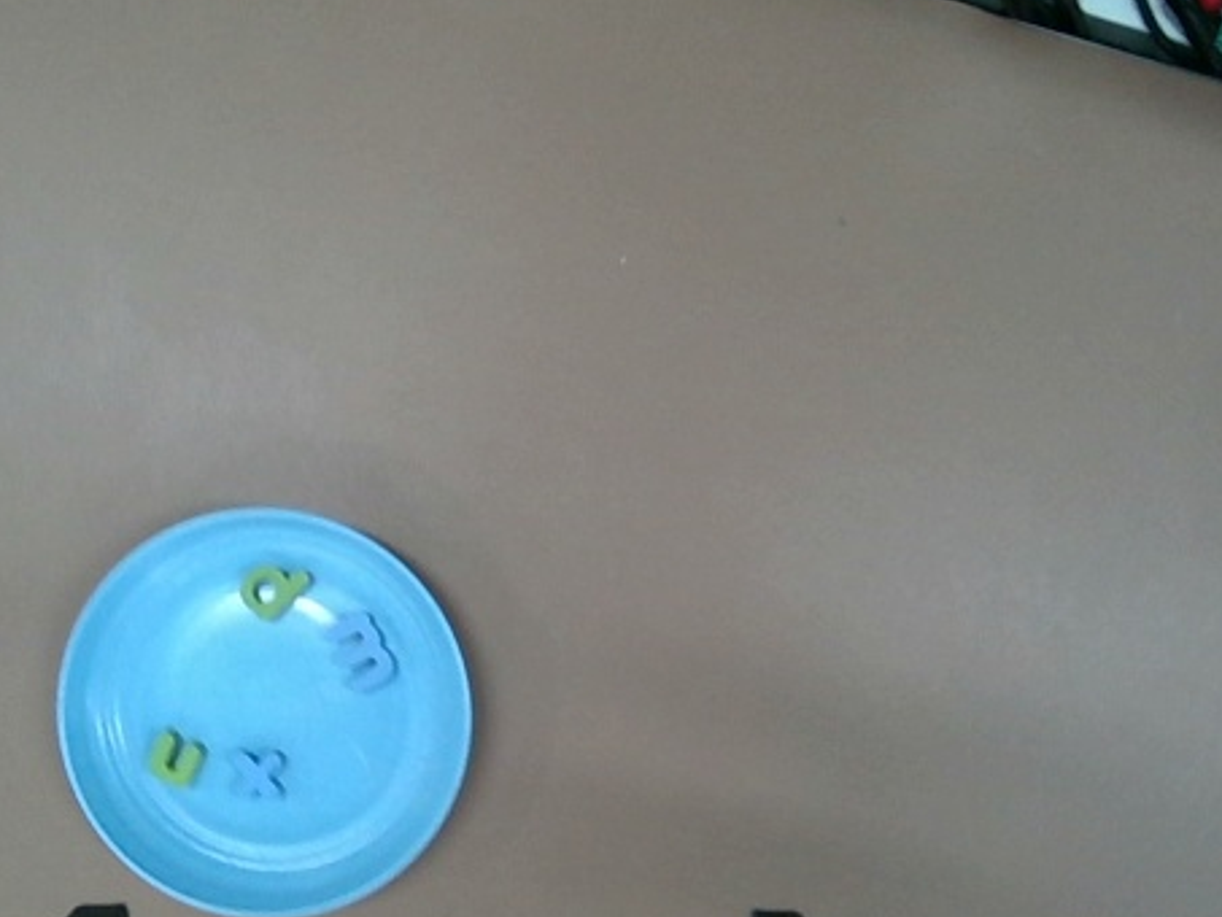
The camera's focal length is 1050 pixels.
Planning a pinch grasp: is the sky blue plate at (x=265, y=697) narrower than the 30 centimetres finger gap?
yes
